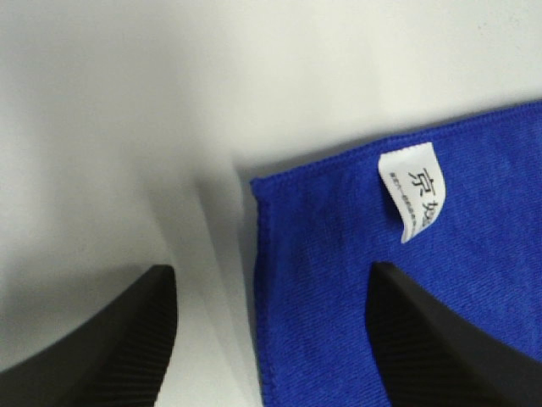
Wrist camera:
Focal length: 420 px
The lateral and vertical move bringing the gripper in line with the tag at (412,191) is 52 millimetres right and 17 millimetres up.
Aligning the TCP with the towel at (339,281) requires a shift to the right.
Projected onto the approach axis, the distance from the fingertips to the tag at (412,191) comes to 37 millimetres.
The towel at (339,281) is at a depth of 148 millimetres.
